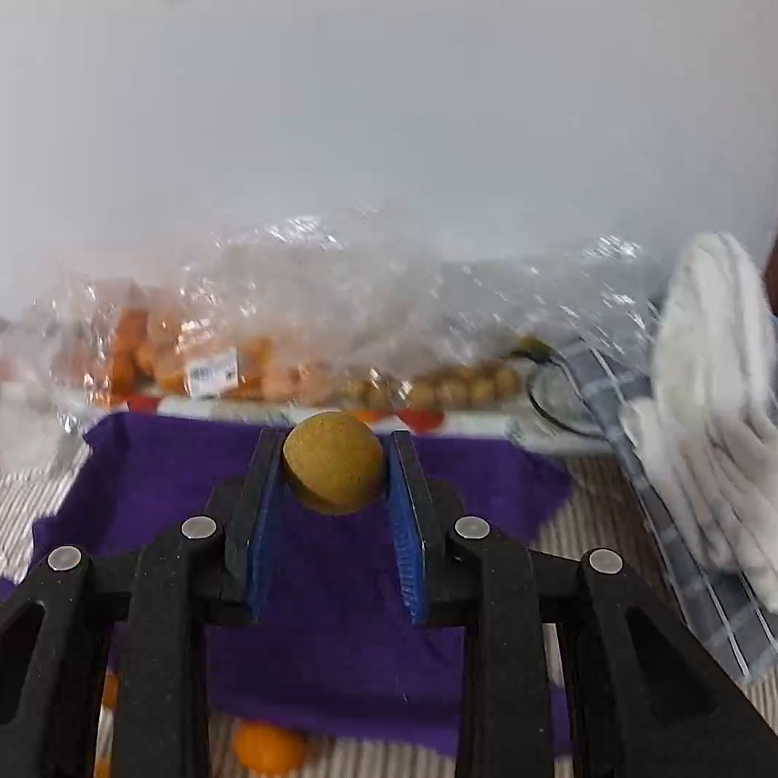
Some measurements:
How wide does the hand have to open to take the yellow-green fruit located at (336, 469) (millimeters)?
roughly 25 mm
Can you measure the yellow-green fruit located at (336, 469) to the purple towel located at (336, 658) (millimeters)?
roughly 196 mm
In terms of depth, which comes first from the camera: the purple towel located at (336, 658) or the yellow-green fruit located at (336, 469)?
the yellow-green fruit
